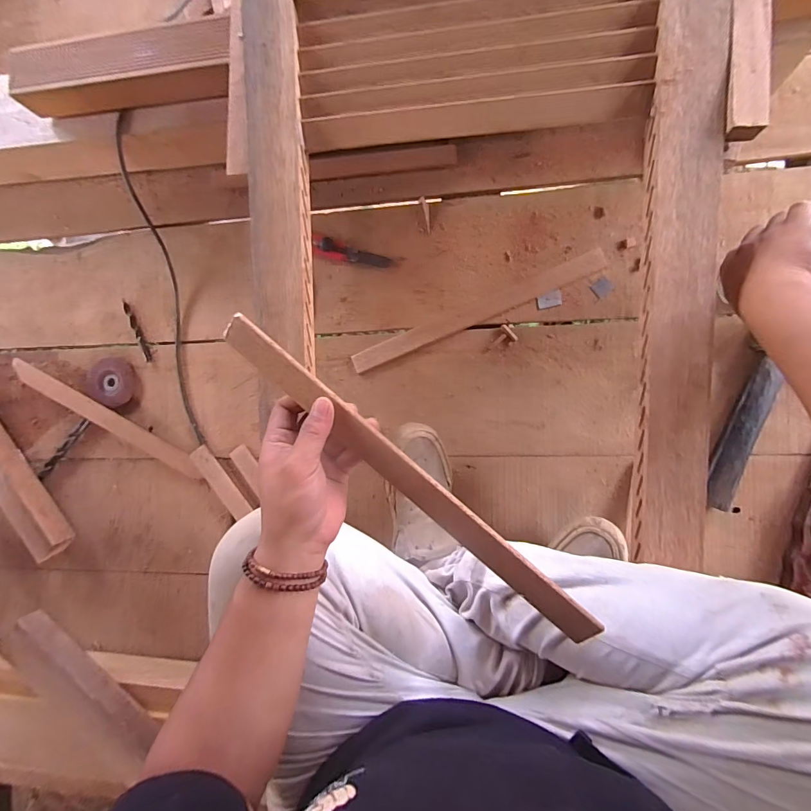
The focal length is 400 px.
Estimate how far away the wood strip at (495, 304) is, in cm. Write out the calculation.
Opposite edges: (353, 367), (605, 257)
Physical size ≈ 41.1 cm
Size in pixels = √((605 - 353)² + (367 - 257)²) = 275 px
Depth = focal length × physical size / size in pixels = 400 × 41.1 / 275 = 59.8 cm
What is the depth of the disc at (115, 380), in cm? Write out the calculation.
Opposite edges: (86, 383), (138, 383)
Physical size ≈ 8.9 cm
Size in pixels = 138 - 86 = 52 px
Depth = focal length × physical size / size in pixels = 400 × 8.9 / 52 = 68.5 cm
